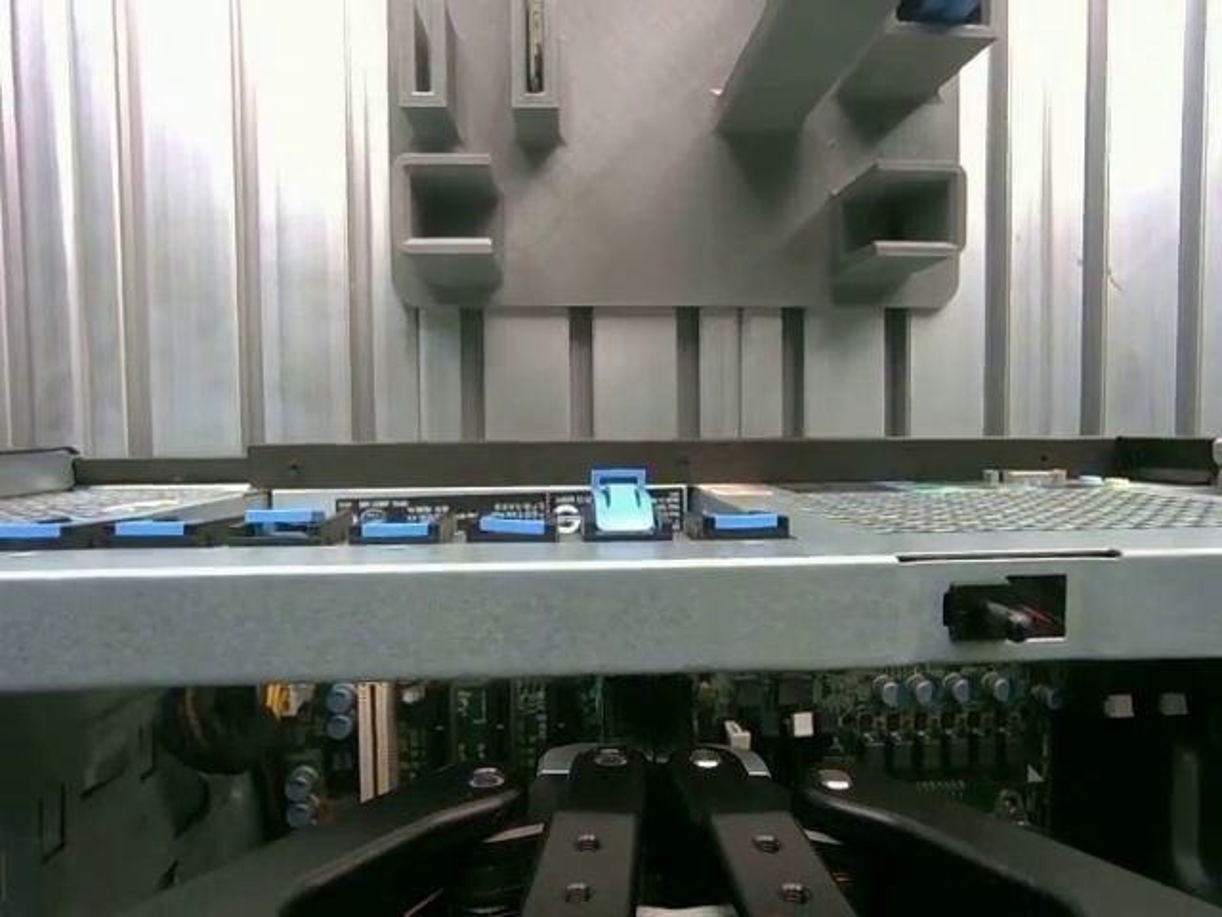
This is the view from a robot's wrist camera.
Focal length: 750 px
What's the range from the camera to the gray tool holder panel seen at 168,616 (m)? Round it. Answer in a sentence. I'd say 0.10 m.
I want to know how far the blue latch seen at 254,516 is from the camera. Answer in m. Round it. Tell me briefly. Somewhere near 0.13 m.
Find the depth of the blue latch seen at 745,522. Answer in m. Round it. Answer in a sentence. I'd estimate 0.13 m.
